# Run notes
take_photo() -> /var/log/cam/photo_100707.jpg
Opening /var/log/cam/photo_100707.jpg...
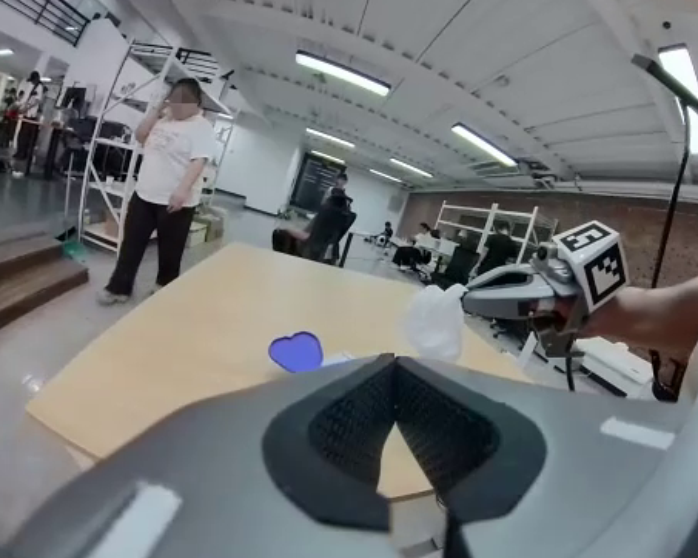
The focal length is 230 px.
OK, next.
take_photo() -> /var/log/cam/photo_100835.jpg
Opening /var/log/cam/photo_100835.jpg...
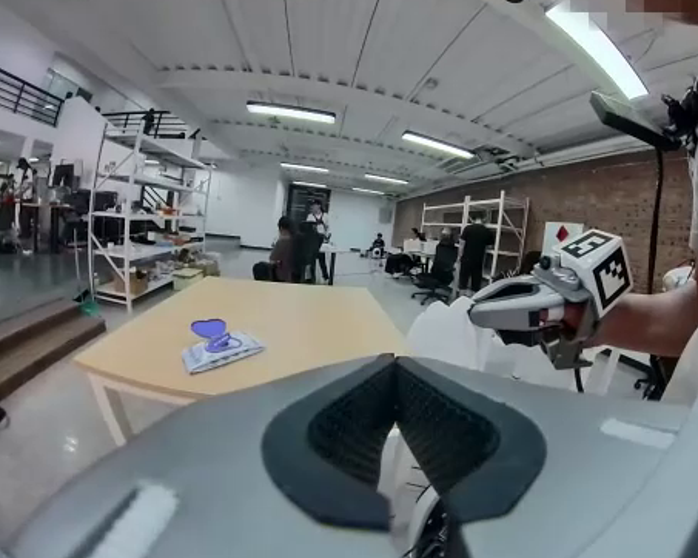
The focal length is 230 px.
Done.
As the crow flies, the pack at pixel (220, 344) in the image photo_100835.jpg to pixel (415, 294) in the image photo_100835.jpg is 3.9 m.
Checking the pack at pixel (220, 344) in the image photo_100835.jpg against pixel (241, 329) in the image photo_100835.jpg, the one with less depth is the pack at pixel (220, 344) in the image photo_100835.jpg.
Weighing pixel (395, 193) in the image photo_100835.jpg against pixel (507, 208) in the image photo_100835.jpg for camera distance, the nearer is pixel (507, 208) in the image photo_100835.jpg.
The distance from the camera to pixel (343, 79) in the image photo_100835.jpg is 2.3 m.
